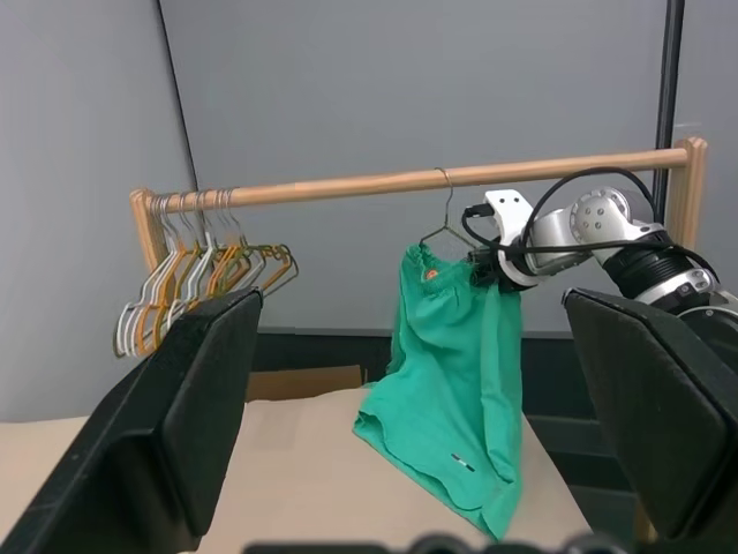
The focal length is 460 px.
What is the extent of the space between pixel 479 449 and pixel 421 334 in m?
0.15

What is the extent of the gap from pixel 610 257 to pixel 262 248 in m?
0.49

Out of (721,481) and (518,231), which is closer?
(721,481)

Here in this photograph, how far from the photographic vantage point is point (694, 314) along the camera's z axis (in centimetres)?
32.8

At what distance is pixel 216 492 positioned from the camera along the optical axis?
78 millimetres

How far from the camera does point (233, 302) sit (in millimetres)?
88

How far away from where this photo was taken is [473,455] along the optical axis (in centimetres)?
51.6

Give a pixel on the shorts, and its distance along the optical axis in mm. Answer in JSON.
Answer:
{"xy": [453, 381], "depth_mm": 592}

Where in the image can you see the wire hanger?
[445,225]

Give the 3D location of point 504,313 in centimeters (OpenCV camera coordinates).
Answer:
(15.4, 3.7, 50.7)

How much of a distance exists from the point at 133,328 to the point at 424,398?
1.264ft

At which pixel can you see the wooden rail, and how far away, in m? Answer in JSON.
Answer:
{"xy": [414, 182], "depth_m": 0.600}

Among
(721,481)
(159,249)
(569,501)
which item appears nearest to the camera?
(721,481)

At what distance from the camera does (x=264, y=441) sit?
0.59 meters

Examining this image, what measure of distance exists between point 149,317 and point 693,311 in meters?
0.57

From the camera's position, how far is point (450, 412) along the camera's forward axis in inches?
22.88

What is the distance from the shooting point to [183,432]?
65 millimetres

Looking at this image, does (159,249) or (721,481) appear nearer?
(721,481)

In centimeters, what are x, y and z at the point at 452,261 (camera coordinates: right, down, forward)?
(10.7, -2.3, 56.6)

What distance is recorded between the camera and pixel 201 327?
0.08m
